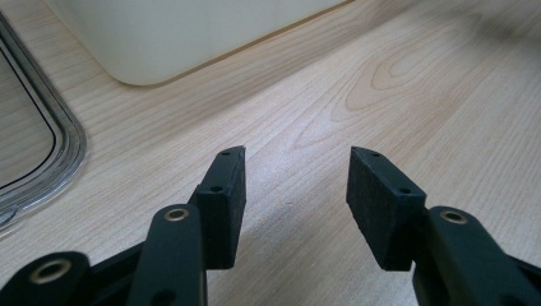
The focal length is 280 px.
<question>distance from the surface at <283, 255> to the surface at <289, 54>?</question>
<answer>Estimated: 14.2 centimeters.</answer>
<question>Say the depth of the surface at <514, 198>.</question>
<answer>Its depth is about 13.8 centimeters.</answer>
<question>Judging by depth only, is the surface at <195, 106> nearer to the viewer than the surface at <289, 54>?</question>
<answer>Yes.</answer>
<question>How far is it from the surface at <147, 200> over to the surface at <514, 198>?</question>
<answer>Approximately 17.8 centimeters.</answer>
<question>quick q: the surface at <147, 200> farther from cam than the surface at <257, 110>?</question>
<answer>No.</answer>
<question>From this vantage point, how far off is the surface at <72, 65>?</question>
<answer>Looks like 17.5 centimeters.</answer>
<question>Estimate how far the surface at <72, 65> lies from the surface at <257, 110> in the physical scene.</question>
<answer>I get 12.3 centimeters.</answer>
